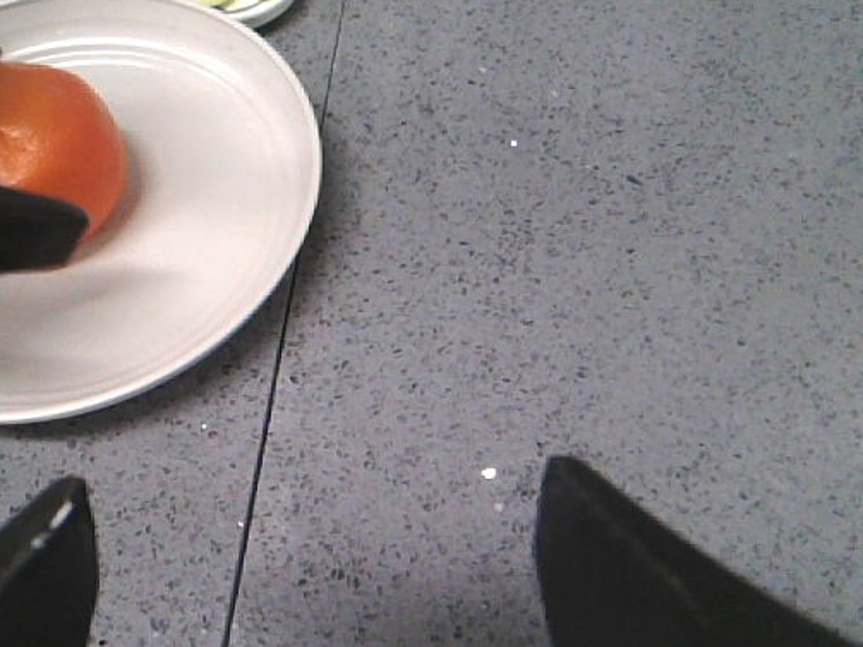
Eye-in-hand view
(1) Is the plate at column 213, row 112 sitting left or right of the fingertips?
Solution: Left
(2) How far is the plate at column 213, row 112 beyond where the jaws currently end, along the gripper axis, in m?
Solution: ~0.252 meters
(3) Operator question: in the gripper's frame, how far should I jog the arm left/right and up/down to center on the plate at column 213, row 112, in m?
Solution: Left 0.040 meters / up 0.022 meters
